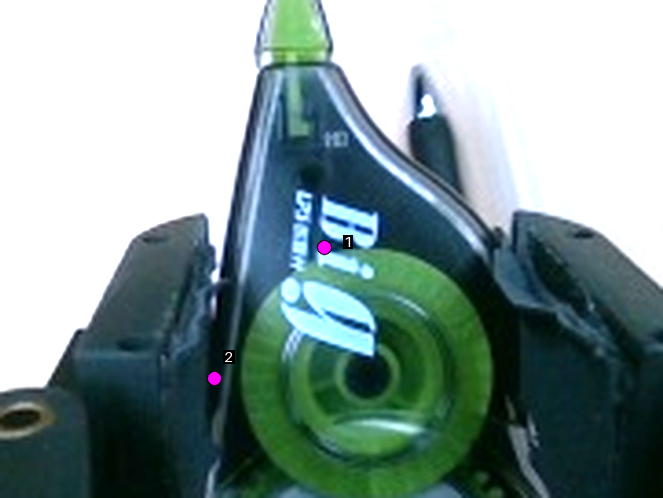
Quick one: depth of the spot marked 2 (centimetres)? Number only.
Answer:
9.2
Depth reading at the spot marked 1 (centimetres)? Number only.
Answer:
9.3
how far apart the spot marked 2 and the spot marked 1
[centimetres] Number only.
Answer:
2.0
